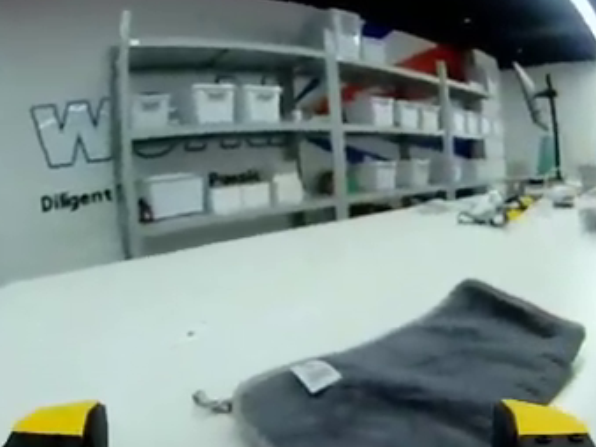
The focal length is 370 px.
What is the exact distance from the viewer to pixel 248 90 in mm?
2356

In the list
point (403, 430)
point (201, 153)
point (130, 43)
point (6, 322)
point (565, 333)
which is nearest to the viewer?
point (403, 430)

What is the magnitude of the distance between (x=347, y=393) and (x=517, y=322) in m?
0.219

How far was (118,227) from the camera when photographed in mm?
2594

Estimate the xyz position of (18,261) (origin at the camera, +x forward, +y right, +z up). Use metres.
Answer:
(2.116, -2.000, -0.241)

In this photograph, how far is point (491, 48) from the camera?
14.946ft

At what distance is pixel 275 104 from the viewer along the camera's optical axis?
249.5cm

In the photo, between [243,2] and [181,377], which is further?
[243,2]

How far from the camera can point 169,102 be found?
227.4 centimetres

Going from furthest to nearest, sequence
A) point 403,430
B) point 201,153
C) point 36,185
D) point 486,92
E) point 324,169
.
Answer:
1. point 486,92
2. point 324,169
3. point 201,153
4. point 36,185
5. point 403,430

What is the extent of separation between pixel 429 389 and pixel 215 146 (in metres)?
2.926

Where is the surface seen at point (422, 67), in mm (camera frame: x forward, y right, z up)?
(4350, 1607, 2026)

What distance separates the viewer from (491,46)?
14.701 ft

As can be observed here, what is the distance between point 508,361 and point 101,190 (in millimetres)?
2784

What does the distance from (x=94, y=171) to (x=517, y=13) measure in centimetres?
478.3

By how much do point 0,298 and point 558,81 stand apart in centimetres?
675.4

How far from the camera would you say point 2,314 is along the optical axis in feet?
1.856

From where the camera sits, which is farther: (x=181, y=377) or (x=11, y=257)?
(x=11, y=257)

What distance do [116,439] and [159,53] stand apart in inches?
96.64

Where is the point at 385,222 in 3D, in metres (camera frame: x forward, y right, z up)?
(1.301, 0.311, 0.005)

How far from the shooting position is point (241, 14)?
299.8 cm

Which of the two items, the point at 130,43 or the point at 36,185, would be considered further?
the point at 36,185

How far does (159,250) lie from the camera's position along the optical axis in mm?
2707
